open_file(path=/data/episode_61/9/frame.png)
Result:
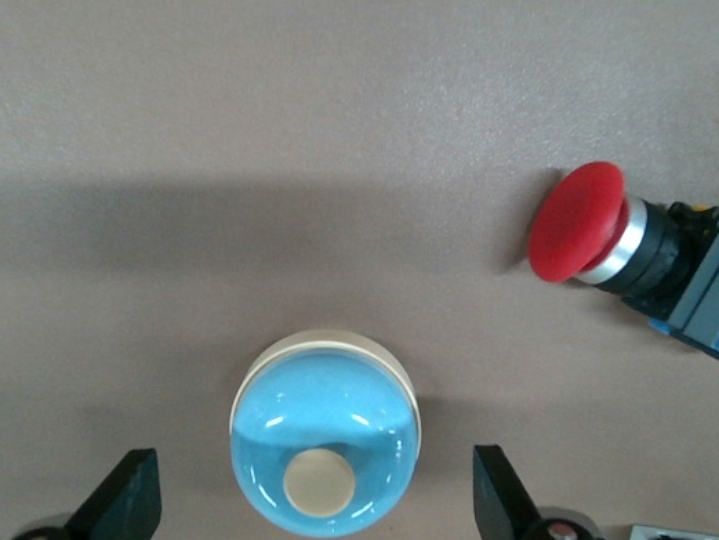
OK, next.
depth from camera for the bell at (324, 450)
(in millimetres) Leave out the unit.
148
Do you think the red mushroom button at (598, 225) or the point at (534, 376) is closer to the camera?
red mushroom button at (598, 225)
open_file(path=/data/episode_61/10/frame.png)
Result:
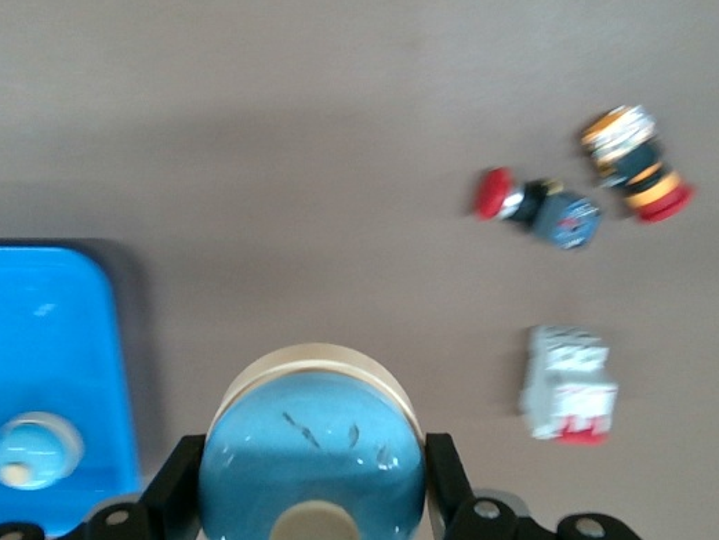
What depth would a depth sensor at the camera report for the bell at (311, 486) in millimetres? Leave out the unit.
119
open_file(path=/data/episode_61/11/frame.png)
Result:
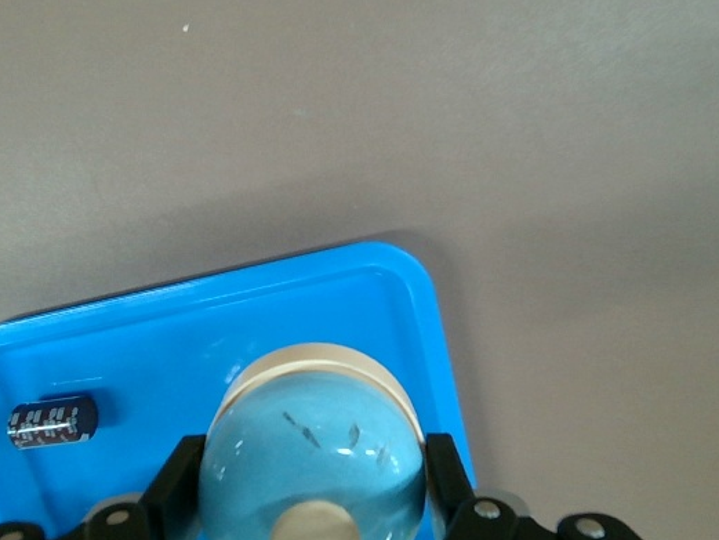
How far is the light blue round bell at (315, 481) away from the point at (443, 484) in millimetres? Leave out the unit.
31
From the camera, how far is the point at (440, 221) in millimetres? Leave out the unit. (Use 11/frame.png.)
328
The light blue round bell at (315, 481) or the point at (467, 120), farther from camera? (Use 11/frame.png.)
point at (467, 120)
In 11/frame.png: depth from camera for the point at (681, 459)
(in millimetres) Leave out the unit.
356
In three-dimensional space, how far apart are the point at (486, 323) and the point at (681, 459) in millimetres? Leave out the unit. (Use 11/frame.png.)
162
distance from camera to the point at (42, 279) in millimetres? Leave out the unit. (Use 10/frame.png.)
414
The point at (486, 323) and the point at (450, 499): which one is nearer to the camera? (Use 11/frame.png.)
point at (450, 499)
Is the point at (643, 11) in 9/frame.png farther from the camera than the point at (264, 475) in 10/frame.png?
yes
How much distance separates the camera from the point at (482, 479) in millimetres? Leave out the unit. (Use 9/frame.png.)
139
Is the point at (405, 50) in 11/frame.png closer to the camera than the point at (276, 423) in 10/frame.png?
no
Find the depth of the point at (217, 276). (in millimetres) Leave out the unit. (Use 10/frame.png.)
415
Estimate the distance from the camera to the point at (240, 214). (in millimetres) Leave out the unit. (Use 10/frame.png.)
398
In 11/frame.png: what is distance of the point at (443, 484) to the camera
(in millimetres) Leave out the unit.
127
